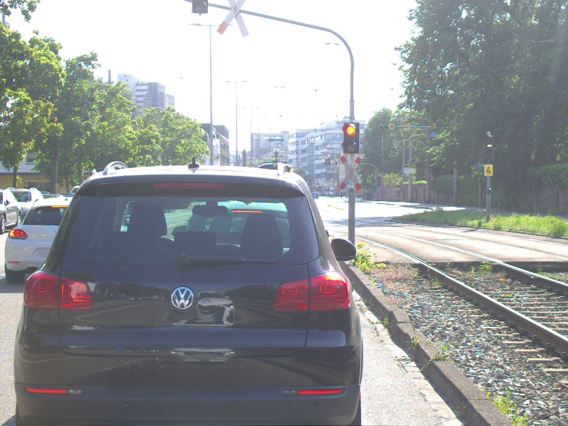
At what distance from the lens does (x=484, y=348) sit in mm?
11888

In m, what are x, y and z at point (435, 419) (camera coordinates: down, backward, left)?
(1.40, -8.30, -1.03)

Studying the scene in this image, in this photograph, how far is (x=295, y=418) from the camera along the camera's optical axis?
18.7 ft

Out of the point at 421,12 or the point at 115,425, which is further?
the point at 421,12

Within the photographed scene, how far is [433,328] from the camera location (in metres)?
13.5

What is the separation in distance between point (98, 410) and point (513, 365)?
5.75 metres

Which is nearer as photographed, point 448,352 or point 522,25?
point 448,352

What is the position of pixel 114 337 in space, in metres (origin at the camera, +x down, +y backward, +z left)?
(0.59, -5.80, 0.81)

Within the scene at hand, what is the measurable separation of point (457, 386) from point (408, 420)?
3.53 ft

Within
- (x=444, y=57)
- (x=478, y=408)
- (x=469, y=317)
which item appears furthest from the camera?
(x=444, y=57)

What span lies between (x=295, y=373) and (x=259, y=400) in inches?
8.7

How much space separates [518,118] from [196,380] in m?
63.2

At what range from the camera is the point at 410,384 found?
9820 millimetres

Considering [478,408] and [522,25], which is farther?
[522,25]

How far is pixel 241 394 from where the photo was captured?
585 centimetres

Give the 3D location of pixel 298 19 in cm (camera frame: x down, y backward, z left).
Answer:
(-458, -2893, -35)

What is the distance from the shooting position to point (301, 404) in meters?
5.67

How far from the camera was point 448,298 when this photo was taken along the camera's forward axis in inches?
685

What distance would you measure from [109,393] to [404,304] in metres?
9.58

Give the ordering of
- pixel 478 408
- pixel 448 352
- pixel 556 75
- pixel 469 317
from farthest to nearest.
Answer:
pixel 556 75 → pixel 469 317 → pixel 448 352 → pixel 478 408

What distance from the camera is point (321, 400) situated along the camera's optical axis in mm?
5850

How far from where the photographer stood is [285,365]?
5.73 meters

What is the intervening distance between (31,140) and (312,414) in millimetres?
55539
